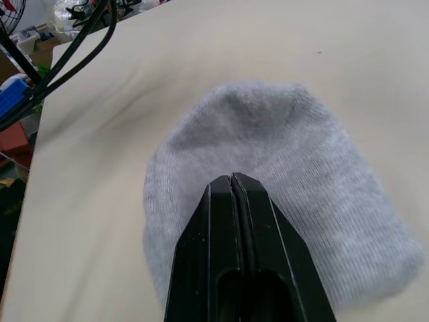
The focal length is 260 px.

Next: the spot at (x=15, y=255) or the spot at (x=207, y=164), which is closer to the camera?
The spot at (x=207, y=164).
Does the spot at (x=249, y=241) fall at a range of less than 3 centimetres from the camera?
No.
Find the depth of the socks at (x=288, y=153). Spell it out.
Ten centimetres.
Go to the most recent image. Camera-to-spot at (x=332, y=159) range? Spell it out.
Nine centimetres.
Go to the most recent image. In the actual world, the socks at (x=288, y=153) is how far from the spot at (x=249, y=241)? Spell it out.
Five centimetres.
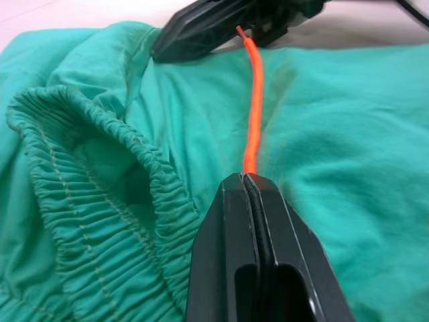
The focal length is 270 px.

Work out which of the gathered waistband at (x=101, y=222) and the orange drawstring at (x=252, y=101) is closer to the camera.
The gathered waistband.
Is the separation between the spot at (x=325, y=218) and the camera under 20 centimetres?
Yes.
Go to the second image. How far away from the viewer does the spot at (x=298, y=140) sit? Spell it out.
Ten centimetres.
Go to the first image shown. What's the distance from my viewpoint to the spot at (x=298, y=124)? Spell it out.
Eleven centimetres.
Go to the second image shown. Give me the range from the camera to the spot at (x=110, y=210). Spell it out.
Nine centimetres.
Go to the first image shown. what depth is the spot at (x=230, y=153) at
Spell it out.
Eleven centimetres.
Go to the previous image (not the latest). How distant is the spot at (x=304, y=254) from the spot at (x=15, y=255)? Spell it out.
Nineteen centimetres.
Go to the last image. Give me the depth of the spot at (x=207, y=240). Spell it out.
Six centimetres.
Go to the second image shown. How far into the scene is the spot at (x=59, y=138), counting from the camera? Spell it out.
Ten centimetres.
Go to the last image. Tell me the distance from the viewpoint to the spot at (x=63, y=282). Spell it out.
Seven centimetres.
